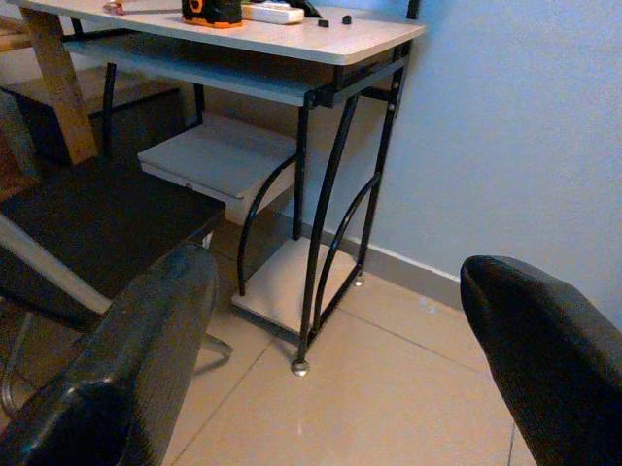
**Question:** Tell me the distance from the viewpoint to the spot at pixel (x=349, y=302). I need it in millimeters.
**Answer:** 1109

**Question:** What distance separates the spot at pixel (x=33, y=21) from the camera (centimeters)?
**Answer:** 77.2

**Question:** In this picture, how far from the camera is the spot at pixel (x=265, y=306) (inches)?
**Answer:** 39.6

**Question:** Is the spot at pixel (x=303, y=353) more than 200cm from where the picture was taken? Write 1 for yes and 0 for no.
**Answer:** 0

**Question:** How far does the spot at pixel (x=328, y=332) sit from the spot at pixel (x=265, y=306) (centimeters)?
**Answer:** 17.5

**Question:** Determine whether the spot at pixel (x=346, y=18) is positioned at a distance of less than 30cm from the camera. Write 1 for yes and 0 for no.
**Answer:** 0

